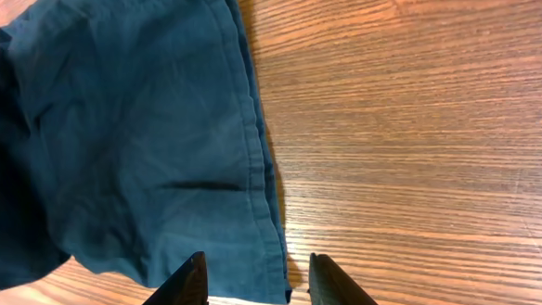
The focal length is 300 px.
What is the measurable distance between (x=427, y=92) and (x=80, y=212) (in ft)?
1.04

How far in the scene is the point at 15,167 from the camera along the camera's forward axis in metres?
0.30

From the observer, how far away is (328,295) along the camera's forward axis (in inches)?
2.86

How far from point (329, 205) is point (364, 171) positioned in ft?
0.11

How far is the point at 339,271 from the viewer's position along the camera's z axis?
0.08m

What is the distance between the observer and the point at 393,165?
17.8 centimetres

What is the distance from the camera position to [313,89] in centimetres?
18.5

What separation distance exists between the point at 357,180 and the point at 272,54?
9.5 centimetres

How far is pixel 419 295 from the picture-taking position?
194 mm

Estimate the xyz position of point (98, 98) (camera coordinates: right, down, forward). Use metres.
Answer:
(-0.146, -0.046, 0.252)

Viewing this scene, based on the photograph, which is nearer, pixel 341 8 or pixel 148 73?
pixel 341 8

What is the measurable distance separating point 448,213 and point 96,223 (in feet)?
0.98

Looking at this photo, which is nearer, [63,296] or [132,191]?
[132,191]

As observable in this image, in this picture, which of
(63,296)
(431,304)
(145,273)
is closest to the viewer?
(431,304)

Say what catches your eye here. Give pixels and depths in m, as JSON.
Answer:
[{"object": "shorts", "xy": [138, 149], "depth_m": 0.249}]

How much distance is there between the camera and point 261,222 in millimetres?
221

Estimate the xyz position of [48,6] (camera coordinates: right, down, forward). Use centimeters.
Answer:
(-18.1, -12.0, 24.1)

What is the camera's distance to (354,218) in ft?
0.65
